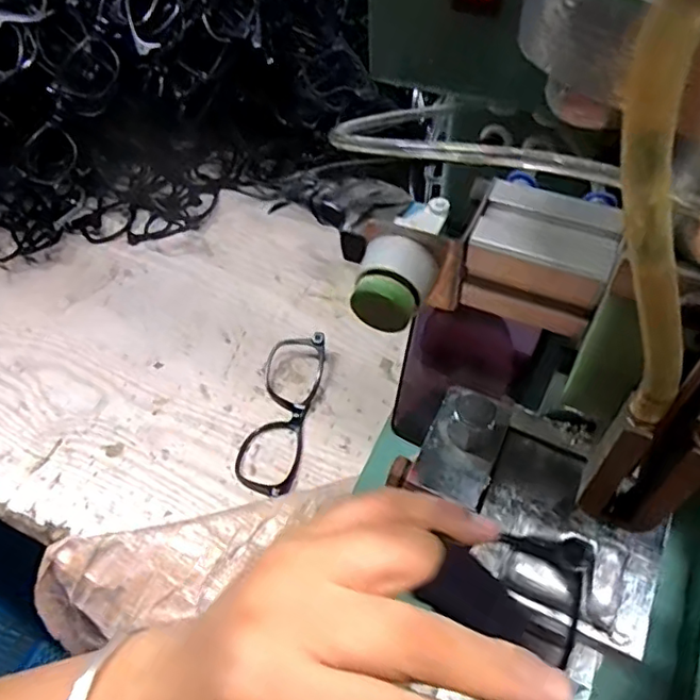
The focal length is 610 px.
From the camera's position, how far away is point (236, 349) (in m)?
0.541

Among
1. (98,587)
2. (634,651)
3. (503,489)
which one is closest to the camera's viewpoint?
(634,651)

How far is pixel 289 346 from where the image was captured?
528 millimetres

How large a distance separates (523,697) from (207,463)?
0.342 meters

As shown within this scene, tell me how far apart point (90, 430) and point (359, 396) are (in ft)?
0.727

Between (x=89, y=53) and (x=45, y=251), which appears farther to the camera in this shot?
(x=45, y=251)

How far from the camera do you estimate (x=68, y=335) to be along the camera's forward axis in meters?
0.561

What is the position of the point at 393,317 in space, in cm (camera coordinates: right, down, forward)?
(1.2, -0.9, 17.7)

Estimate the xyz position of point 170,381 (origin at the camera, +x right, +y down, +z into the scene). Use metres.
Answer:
(-0.154, 0.027, 0.527)

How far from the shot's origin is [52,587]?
439 millimetres

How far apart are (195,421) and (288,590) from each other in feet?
1.094

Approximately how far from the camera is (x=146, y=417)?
0.506 m

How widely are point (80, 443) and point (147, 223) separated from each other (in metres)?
0.252

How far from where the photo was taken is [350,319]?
554 millimetres

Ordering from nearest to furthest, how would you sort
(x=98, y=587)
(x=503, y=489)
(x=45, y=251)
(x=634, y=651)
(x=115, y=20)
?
(x=634, y=651)
(x=503, y=489)
(x=98, y=587)
(x=115, y=20)
(x=45, y=251)

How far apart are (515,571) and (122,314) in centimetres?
45.0

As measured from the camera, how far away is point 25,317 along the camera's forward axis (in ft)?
1.891

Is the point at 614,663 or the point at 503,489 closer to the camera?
the point at 503,489

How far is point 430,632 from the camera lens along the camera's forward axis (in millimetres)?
180

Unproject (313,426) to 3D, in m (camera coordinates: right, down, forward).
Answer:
(-0.029, 0.061, 0.489)

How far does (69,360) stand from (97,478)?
0.128m

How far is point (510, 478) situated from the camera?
0.267 metres

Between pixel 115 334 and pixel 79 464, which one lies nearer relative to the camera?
pixel 79 464
